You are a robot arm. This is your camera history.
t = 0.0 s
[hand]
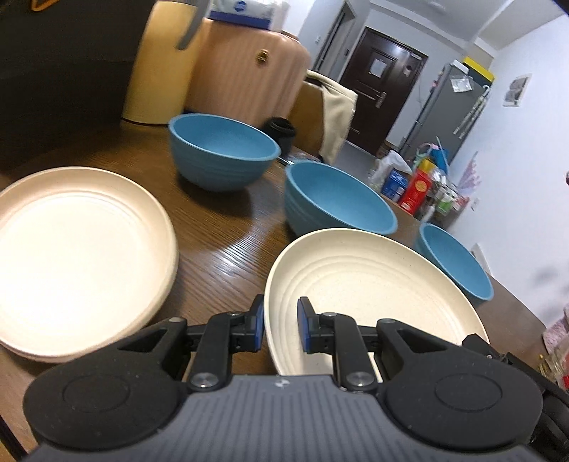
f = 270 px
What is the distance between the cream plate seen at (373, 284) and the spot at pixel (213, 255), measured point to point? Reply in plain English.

Roughly 6.1 in.

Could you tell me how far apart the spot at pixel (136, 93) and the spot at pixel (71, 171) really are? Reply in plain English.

I get 10.9 in.

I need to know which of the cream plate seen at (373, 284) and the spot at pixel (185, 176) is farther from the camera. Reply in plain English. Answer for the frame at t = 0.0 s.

The spot at pixel (185, 176) lies farther out.

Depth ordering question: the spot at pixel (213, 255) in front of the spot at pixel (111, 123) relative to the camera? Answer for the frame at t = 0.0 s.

yes

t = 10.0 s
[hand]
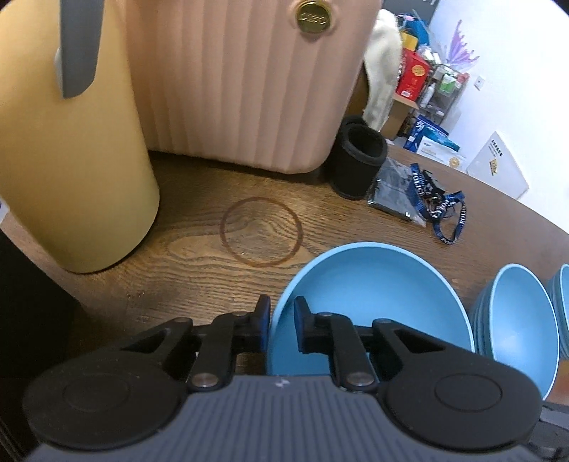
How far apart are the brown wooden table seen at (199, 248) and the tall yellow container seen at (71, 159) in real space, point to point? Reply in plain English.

My estimate is 5.5 in.

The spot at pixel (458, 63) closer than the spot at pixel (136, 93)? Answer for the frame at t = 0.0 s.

no

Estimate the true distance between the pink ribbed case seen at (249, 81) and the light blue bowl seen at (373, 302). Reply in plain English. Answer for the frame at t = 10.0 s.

My estimate is 8.1 in.

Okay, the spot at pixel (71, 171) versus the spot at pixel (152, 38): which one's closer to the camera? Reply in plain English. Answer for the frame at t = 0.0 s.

The spot at pixel (71, 171) is closer to the camera.

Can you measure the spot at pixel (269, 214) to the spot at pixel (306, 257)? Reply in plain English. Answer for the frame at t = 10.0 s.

That's roughly 2.2 in.

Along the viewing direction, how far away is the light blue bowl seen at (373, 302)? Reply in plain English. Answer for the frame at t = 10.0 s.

About 7.9 in from the camera.

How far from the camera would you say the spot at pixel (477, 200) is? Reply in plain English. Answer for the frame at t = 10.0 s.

About 13.9 in.

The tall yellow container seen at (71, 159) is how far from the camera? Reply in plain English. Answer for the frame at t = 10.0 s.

The depth is 4.5 in.

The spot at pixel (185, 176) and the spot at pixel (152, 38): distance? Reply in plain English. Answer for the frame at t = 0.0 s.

Looks like 11.5 in.

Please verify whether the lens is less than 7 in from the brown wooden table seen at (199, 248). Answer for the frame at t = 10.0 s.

no

